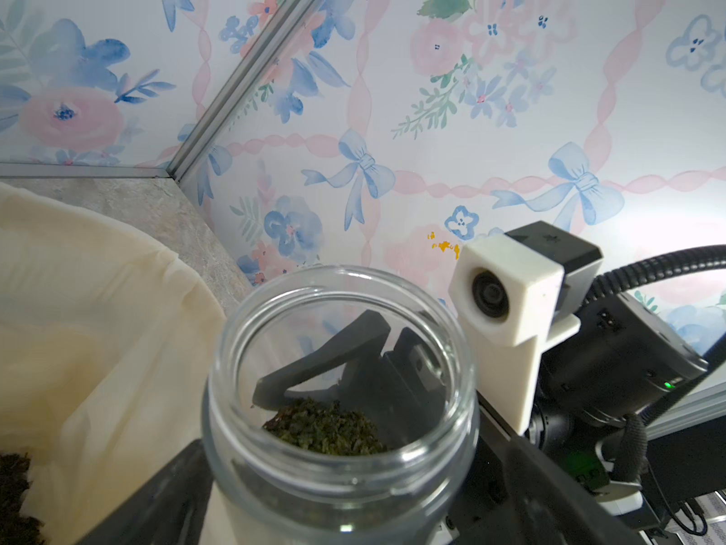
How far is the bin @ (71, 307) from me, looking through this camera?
207 millimetres

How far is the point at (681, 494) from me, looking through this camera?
651 millimetres

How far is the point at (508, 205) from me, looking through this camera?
572 millimetres

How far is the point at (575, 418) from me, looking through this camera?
190 millimetres

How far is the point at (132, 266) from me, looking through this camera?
200 millimetres

